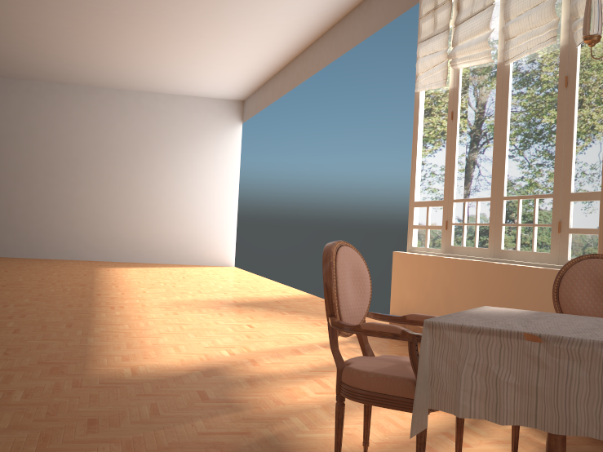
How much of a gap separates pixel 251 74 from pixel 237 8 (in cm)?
430

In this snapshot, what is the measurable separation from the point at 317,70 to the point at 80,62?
529 centimetres

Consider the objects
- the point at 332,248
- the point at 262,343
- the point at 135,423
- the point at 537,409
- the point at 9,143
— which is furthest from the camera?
the point at 9,143

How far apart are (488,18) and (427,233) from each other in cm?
208

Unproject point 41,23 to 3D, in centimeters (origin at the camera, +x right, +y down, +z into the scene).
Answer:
(-410, -320, 1122)

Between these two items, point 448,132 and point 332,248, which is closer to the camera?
point 332,248

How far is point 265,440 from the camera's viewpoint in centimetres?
331

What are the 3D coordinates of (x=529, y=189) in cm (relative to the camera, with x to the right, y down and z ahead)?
(168, -27, 539)

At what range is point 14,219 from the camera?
52.4 feet

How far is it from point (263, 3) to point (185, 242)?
8.33 m

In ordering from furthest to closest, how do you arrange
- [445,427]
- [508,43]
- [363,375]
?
1. [508,43]
2. [445,427]
3. [363,375]

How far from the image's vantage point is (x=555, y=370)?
233cm

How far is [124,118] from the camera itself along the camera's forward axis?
54.5 ft

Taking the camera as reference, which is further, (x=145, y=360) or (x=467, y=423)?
(x=145, y=360)

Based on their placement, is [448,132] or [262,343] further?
[448,132]

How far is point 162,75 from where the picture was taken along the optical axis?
14806mm

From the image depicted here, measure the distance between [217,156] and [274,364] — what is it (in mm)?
12440

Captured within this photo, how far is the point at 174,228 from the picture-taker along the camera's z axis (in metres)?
16.9

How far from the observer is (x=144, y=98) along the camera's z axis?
16737mm

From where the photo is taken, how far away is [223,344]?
589 cm

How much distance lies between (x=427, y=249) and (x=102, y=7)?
6.20 m

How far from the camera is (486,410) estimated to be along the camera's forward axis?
95.6 inches

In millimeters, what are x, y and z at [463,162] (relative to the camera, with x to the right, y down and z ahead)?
(1421, -555, 6390)
